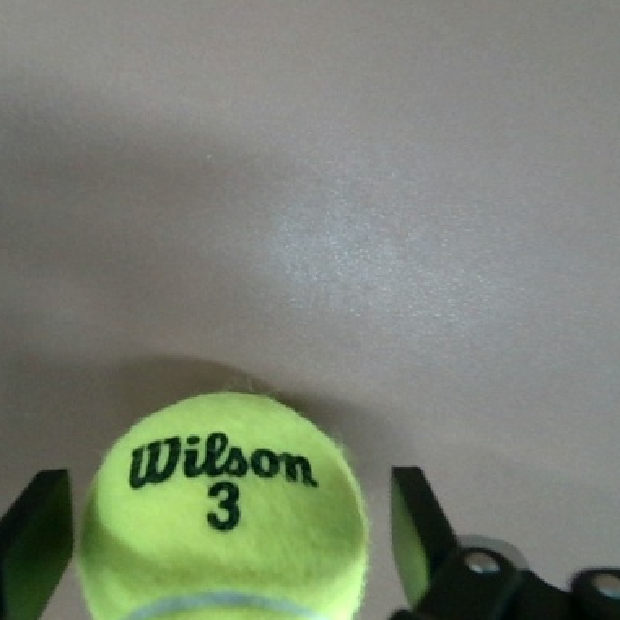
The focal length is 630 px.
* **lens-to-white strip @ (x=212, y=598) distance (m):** 0.121
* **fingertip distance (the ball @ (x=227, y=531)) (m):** 0.040
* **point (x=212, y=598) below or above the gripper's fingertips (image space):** below
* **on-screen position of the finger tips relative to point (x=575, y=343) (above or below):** below
